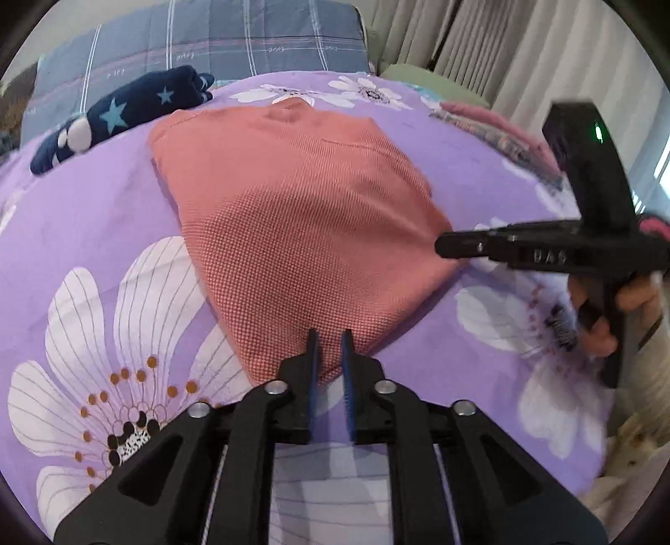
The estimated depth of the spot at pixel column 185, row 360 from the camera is 10cm.
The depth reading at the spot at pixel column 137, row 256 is 13cm.
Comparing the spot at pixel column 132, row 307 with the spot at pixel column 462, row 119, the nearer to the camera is the spot at pixel column 132, row 307.
